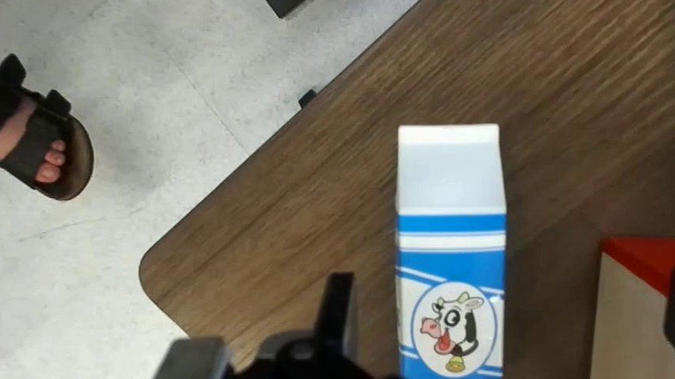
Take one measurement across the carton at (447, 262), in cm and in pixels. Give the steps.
True size ≈ 3.9 cm
Edge pixels: (396, 262), (505, 262)
Size in pixels = 505 - 396 = 109 px
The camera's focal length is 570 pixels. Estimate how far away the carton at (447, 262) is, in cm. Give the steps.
Distance = focal length · true size / size in pixels = 570 · 3.9 / 109 = 20.4 cm
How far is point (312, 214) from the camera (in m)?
0.254
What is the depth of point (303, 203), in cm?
25.3
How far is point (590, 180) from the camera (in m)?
0.244
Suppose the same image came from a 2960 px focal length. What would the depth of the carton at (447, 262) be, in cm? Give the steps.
Distance = focal length · true size / size in pixels = 2960 · 3.9 / 109 = 105.9 cm
